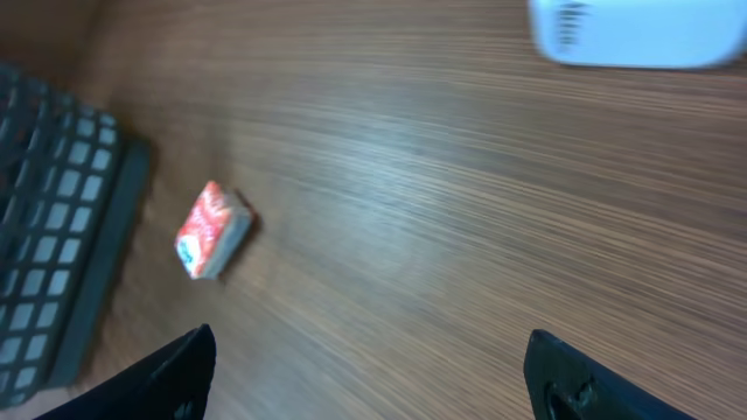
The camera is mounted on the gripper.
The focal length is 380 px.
To swap the places of the packet at x=213, y=229 and the scanner, which way in the image must the packet at x=213, y=229 move, right or left?
Right.
A speaker who always confuses left and right asks for 'the right one' of the packet at x=213, y=229 and the scanner in this picture. Which do they actually want, the packet at x=213, y=229 or the scanner?
The packet.
Is it correct to say that the packet at x=213, y=229 sits nearer to the camera than the scanner?
No.
In OpenGL-style texture coordinates with v = 0 at the bottom of the image, which has the greater v, the scanner or the packet at x=213, y=229?
The scanner.
